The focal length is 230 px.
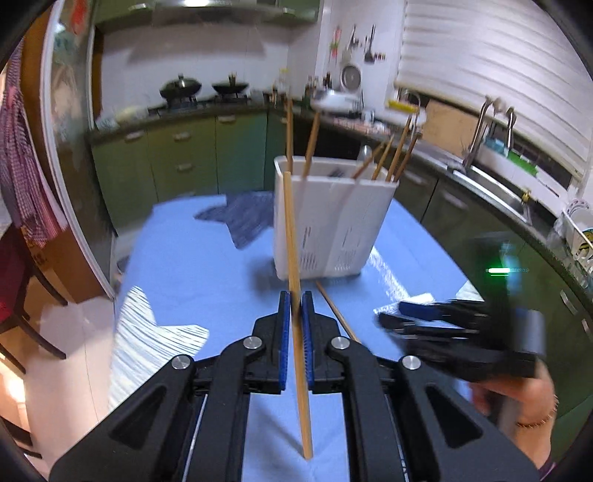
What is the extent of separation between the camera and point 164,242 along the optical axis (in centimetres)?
36.0

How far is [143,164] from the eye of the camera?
1.192m

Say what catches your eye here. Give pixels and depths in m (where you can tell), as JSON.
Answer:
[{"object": "blue bench", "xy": [207, 281], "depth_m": 0.307}, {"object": "white utensil holder", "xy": [330, 222], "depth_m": 0.265}, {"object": "wooden chopstick", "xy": [291, 237]}]

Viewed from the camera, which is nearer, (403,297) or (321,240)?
(321,240)

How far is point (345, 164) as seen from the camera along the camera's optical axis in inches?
11.10

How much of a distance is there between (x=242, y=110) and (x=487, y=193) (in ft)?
4.968

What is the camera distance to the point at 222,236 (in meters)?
0.387

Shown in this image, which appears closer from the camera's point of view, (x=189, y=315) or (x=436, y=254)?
(x=189, y=315)

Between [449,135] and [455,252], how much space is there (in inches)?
29.15

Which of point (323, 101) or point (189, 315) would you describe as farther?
point (323, 101)

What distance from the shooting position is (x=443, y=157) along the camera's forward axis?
2.928 ft

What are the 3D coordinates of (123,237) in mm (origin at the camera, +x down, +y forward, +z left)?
(-39, 1361, 1284)

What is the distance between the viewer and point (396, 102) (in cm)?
118.8

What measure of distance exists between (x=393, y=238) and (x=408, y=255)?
52 millimetres

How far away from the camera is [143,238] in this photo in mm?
364

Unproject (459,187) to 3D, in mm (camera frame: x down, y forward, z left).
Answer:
(-193, 630, -575)

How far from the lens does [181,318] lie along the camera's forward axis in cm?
25.4

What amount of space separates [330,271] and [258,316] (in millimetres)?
123
